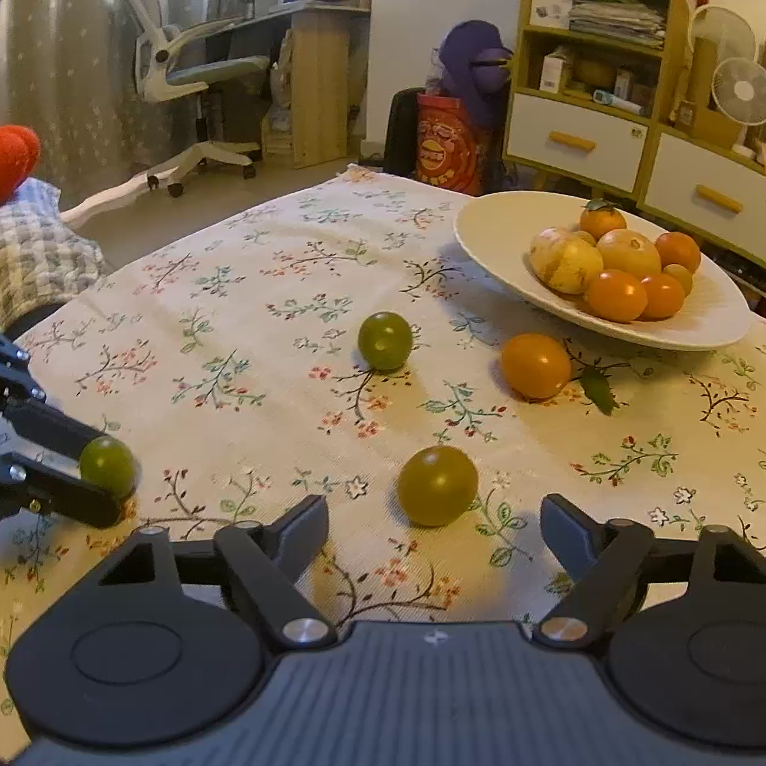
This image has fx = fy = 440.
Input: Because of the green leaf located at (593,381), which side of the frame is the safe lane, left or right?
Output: left
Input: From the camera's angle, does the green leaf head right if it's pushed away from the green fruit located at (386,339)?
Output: yes
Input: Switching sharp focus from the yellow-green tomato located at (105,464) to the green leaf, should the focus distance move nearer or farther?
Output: farther
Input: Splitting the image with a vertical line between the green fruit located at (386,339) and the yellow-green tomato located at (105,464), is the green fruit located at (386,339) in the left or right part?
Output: right
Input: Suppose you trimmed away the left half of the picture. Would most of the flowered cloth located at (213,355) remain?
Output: no
